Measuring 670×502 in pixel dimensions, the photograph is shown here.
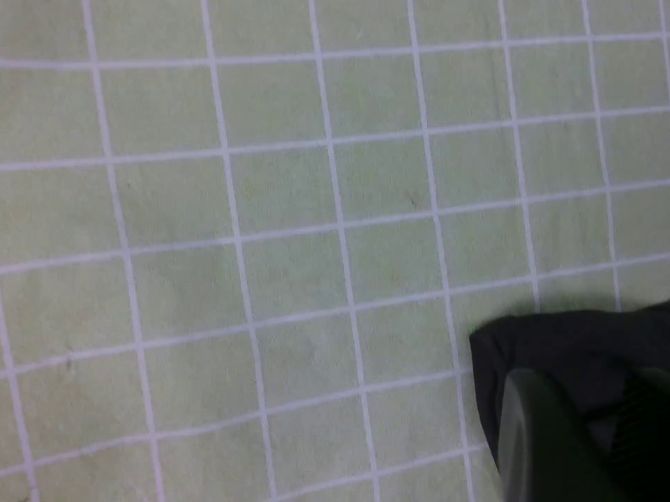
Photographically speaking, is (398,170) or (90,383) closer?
(90,383)

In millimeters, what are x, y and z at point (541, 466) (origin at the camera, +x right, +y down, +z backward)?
(29, 30, -88)

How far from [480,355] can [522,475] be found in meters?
0.211

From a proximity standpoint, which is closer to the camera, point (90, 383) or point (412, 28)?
point (90, 383)

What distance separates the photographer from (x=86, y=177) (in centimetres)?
26.3

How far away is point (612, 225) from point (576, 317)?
6.0 cm

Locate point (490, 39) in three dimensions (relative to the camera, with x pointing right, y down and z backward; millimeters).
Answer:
(77, -104, -311)

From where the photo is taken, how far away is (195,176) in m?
0.275

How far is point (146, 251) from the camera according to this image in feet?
0.882

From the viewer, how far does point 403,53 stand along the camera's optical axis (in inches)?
11.79

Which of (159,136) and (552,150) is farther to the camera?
(552,150)

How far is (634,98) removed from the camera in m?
0.332

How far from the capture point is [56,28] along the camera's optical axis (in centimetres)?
26.0

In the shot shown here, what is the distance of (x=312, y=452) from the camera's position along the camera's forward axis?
0.948 ft

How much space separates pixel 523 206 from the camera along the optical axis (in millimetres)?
316

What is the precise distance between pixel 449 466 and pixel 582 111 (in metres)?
0.192

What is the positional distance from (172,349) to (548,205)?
0.642 feet

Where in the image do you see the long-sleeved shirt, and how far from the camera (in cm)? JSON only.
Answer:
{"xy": [631, 349], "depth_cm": 31.1}
